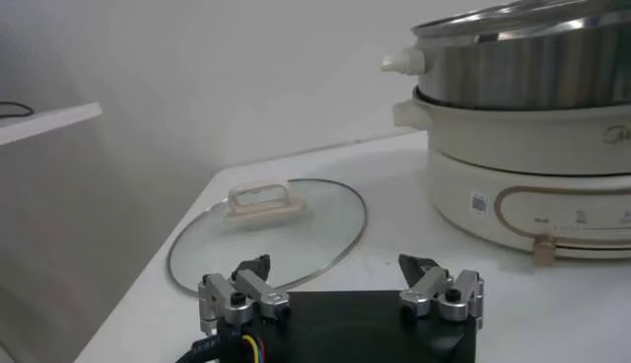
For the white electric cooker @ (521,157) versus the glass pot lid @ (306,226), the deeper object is the glass pot lid.
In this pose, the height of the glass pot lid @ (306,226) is 0.044 meters.
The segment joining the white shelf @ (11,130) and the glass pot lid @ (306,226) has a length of 0.375 meters.
